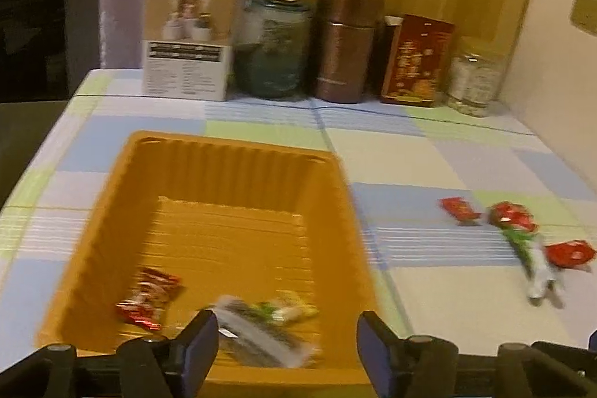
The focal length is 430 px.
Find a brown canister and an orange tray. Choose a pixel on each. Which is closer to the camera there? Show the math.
Brown canister: pixel (347, 17), depth ≈ 64.0 cm
Orange tray: pixel (247, 220), depth ≈ 43.7 cm
Compare the depths: 43.7 < 64.0
Answer: orange tray
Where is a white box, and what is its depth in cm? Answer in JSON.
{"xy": [190, 12], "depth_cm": 56.3}
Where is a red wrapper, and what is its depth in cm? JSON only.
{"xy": [456, 205], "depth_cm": 49.3}
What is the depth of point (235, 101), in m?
0.661
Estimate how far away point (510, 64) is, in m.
0.834
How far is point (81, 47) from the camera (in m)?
0.803
